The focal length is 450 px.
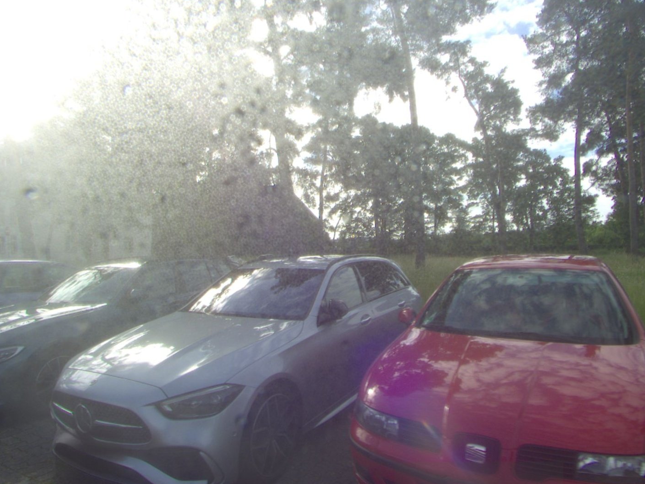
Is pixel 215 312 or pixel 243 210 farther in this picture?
pixel 243 210

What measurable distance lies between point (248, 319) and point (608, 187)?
179 feet

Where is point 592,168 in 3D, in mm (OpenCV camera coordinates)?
(26879, -7049, 46156)

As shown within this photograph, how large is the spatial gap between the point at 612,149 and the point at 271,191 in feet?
126

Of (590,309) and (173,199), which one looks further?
(173,199)

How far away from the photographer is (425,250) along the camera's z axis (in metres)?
23.9

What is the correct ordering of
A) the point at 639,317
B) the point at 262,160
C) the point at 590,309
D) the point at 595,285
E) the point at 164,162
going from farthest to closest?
the point at 262,160
the point at 164,162
the point at 590,309
the point at 595,285
the point at 639,317

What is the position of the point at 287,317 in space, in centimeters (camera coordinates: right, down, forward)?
(-30, 62, 383)

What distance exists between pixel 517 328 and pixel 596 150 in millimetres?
50036

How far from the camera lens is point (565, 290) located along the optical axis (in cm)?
394

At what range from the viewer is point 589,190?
45917 mm

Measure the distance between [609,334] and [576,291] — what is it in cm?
42

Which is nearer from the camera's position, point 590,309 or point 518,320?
point 518,320

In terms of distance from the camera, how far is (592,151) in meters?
46.3

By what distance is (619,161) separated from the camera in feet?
142

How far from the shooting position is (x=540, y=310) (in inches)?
184

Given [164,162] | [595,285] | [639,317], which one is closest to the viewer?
[639,317]

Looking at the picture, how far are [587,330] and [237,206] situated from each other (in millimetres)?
8582

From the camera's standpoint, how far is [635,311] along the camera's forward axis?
300 cm

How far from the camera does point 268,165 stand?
1131 cm

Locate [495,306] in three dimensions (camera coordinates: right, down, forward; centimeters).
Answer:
(161, 58, 427)

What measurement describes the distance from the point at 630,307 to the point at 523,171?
53.9 meters

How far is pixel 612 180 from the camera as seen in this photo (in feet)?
157
